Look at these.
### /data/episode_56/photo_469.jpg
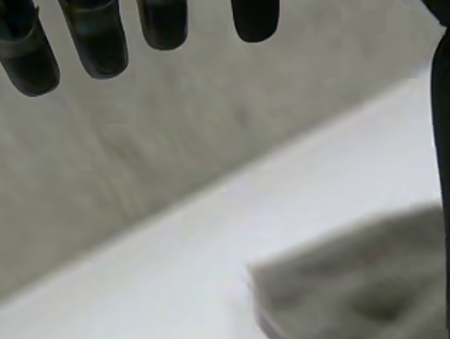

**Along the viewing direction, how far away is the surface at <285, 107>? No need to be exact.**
around 87 cm

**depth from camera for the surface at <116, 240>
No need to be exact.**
around 77 cm

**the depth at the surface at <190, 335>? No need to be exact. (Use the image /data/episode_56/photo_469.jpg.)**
around 44 cm

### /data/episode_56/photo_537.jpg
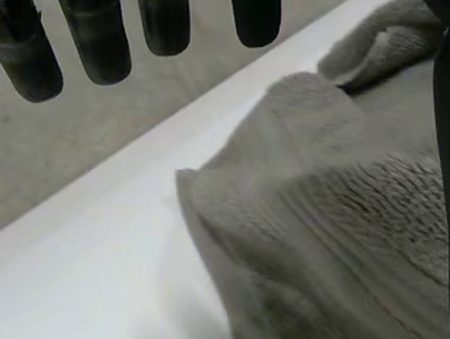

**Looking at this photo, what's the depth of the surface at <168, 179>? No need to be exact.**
around 49 cm

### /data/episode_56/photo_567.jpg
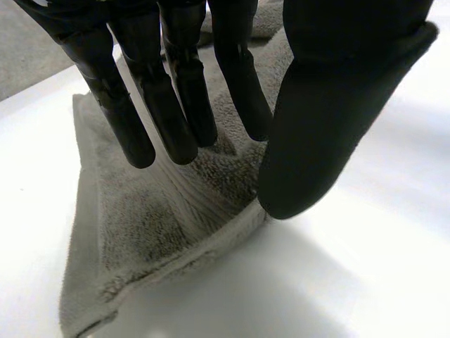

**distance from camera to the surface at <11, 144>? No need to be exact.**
around 36 cm

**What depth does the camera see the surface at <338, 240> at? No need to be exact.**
around 18 cm

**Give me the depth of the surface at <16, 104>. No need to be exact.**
around 52 cm

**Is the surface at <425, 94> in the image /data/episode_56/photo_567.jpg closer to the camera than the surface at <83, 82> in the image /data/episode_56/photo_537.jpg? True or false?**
true

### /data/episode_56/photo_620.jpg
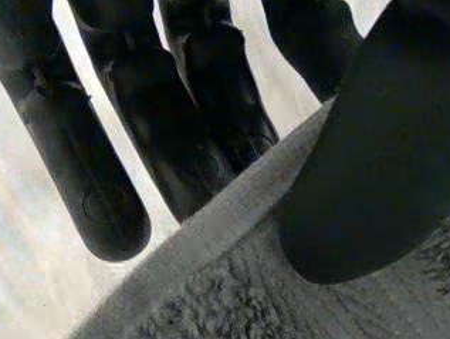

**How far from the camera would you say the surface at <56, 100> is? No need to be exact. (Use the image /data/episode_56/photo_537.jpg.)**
around 68 cm

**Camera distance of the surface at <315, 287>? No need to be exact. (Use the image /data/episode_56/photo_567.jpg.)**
around 16 cm

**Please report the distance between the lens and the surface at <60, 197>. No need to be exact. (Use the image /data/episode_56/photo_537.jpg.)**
around 65 cm

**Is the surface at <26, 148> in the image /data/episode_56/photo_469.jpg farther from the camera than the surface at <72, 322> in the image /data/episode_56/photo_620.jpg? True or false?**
true

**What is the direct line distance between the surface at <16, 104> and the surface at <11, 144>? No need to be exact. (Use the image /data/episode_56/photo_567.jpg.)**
around 22 cm

